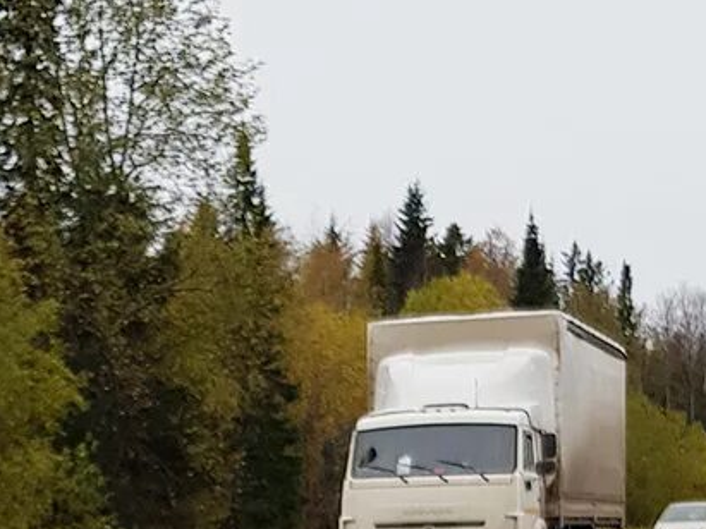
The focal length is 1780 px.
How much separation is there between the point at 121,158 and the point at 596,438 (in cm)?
1928

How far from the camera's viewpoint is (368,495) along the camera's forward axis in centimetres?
2408

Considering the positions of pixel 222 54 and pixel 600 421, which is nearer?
pixel 600 421

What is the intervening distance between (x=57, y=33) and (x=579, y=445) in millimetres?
22090

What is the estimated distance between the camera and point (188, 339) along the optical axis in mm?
45991

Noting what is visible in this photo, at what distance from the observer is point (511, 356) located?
26.0m

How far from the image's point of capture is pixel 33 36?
147 feet

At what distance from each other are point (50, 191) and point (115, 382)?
18.2ft

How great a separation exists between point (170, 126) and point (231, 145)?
1.63 metres

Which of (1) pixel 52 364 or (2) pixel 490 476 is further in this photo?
(1) pixel 52 364

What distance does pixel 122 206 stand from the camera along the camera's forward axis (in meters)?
44.7

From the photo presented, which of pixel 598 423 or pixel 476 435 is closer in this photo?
pixel 476 435

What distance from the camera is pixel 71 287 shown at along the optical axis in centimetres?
4545

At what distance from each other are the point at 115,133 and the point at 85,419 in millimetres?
9375

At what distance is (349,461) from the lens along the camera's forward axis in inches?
981

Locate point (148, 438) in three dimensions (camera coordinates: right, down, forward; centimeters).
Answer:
(-598, 510, 5174)

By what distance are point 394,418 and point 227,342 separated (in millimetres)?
22594

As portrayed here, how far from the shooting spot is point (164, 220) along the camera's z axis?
4495 centimetres

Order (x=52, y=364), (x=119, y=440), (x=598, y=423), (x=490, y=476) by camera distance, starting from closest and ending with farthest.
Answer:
(x=490, y=476)
(x=598, y=423)
(x=52, y=364)
(x=119, y=440)

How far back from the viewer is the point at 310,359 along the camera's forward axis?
7999cm

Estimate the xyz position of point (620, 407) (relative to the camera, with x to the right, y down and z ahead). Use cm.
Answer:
(464, 250, 3143)

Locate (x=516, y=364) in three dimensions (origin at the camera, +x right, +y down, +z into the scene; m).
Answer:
(2.34, 1.45, 25.97)

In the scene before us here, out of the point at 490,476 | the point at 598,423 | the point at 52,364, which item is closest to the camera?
the point at 490,476
